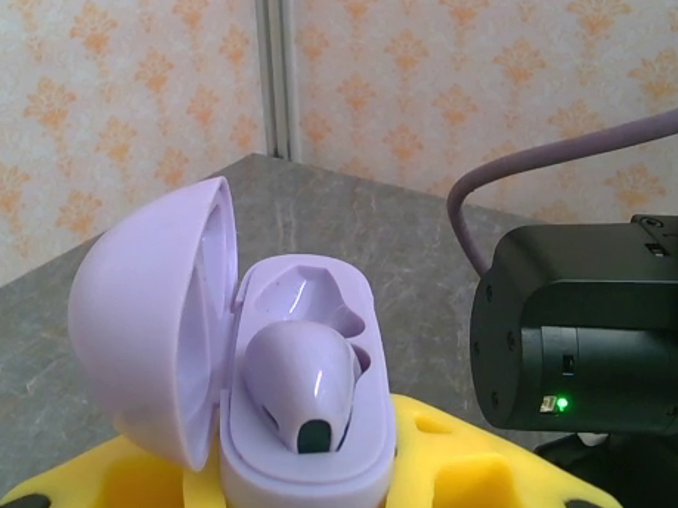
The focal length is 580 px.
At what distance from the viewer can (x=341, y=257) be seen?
0.608 metres

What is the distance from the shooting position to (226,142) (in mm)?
805

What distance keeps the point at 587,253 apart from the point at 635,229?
2.9 centimetres

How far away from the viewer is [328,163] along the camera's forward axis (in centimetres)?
87.1

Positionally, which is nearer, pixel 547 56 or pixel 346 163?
pixel 547 56

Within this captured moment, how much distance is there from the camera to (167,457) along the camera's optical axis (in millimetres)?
62

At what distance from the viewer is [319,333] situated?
0.068 metres

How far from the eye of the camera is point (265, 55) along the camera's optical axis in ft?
2.642

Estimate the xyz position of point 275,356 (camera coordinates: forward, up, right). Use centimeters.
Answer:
(6.5, -1.1, -0.7)

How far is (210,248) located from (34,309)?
52.8 cm

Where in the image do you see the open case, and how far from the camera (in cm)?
[149, 328], 5.7 cm

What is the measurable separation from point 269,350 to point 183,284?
13 mm

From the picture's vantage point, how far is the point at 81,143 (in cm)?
60.5

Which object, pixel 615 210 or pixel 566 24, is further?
pixel 615 210

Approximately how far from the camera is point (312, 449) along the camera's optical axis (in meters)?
0.062

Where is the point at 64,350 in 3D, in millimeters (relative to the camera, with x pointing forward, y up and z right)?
(487, -83, -236)

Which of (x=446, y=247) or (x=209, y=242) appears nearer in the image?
(x=209, y=242)

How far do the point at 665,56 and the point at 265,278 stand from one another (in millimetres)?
628
